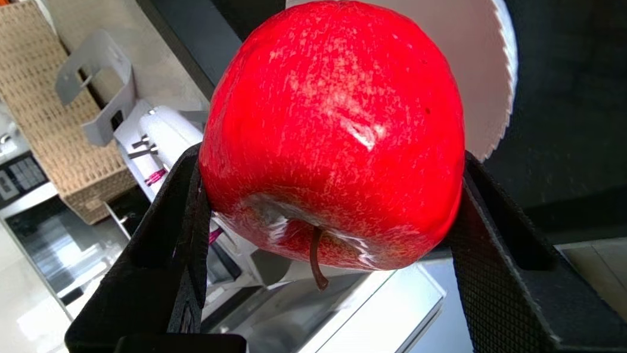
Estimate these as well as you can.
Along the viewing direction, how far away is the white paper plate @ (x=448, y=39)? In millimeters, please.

132

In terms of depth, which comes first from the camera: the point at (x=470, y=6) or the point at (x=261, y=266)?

point at (x=470, y=6)

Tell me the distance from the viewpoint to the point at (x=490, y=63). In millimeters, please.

125

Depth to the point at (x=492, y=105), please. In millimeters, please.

131

